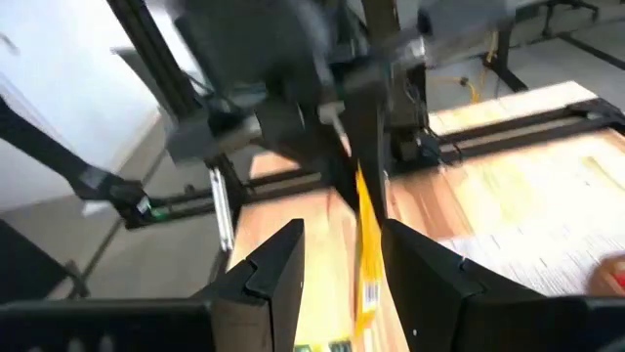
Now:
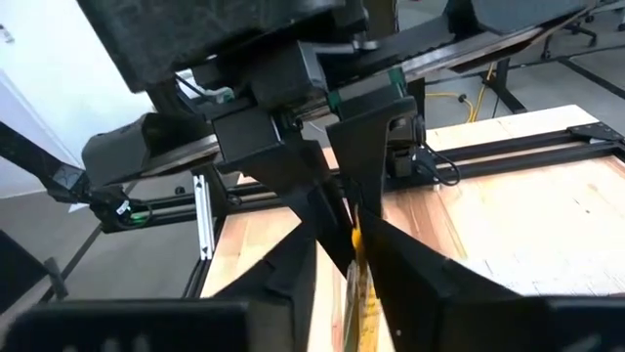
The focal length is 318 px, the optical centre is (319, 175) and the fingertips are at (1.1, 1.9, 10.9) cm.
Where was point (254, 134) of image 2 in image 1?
[286, 121]
